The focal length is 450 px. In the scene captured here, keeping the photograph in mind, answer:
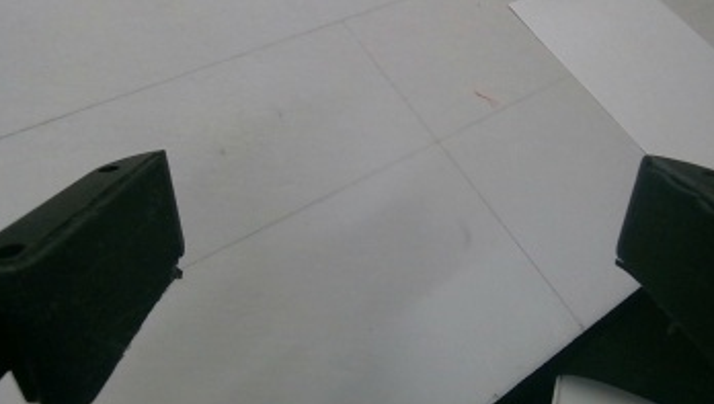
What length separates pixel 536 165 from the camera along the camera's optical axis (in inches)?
8.68

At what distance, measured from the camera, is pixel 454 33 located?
0.256 m

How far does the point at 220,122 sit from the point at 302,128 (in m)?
0.038

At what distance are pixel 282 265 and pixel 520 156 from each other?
12.8 centimetres

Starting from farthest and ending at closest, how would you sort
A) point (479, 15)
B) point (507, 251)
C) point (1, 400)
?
1. point (479, 15)
2. point (507, 251)
3. point (1, 400)

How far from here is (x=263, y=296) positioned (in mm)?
177

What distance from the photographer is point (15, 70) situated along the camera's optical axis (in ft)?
0.694

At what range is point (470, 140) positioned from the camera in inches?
8.78

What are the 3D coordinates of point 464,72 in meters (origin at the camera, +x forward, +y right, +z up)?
(0.243, 0.059, 0.071)

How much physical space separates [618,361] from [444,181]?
107 millimetres

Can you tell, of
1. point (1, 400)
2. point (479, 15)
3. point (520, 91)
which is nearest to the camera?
point (1, 400)

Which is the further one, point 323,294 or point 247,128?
point 247,128

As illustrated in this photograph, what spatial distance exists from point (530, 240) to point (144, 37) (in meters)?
0.214

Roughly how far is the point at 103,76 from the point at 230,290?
125 mm

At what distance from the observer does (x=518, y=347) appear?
0.584 feet

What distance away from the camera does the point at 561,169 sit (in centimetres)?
22.1

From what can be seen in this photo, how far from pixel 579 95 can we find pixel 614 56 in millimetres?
44

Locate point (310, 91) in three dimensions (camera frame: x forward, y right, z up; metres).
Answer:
(0.226, -0.023, 0.056)

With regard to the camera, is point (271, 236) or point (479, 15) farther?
point (479, 15)

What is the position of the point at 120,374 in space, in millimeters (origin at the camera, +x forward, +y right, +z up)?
(158, -84, -61)

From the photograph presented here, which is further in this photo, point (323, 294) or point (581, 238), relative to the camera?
point (581, 238)

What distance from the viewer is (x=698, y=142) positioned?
23.9cm

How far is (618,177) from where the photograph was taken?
0.222 metres
